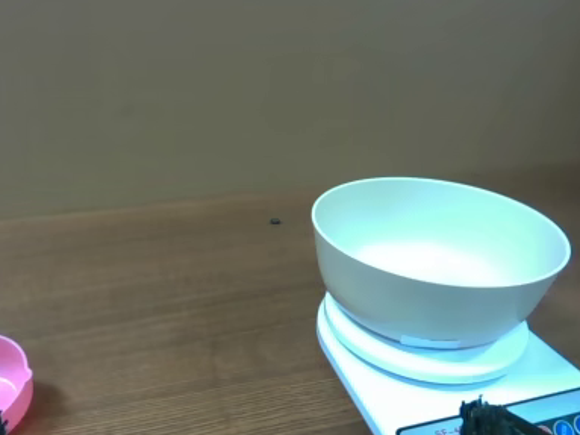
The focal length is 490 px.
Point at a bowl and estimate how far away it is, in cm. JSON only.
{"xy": [442, 258], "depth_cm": 40.7}
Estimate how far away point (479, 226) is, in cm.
39.1
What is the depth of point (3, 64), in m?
0.51
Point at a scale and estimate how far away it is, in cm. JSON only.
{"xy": [409, 382], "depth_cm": 31.2}
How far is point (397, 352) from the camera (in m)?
0.32
